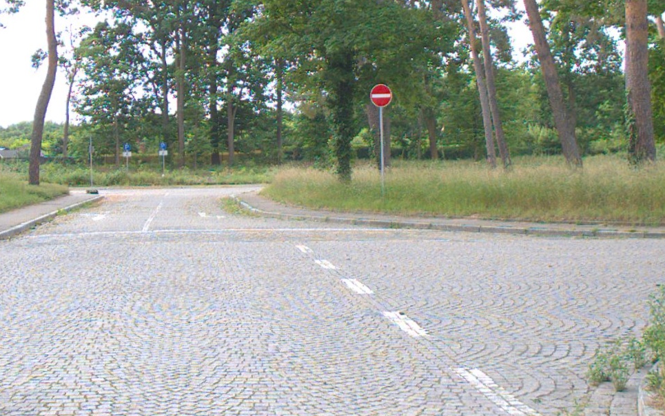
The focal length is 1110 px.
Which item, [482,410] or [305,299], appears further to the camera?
[305,299]

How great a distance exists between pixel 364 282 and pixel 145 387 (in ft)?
21.4

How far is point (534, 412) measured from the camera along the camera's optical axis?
6860 millimetres

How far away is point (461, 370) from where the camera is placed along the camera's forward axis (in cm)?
818

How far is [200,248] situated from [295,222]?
9103 mm

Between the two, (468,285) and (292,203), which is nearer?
(468,285)

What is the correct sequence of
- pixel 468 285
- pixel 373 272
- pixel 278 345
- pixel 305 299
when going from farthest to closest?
1. pixel 373 272
2. pixel 468 285
3. pixel 305 299
4. pixel 278 345

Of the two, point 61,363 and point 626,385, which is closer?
point 626,385

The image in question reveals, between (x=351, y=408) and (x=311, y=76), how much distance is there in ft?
102

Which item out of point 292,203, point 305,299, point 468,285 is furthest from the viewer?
point 292,203

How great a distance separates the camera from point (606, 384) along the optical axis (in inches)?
309

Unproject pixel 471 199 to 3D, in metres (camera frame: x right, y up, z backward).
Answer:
(3.42, 0.22, -28.16)

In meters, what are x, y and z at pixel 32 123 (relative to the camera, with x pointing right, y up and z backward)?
(-13.73, 3.69, -49.91)

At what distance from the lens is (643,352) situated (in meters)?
7.65

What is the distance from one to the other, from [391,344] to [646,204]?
17.1 meters

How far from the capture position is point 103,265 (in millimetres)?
16111

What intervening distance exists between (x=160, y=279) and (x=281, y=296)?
238cm

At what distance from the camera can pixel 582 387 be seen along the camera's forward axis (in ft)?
25.6

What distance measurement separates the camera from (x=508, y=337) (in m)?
9.69

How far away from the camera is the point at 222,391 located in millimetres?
7490

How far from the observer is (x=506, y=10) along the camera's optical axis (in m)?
66.0

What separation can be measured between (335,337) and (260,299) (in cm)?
258

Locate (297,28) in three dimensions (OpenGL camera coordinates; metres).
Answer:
(-1.14, 5.57, -36.22)
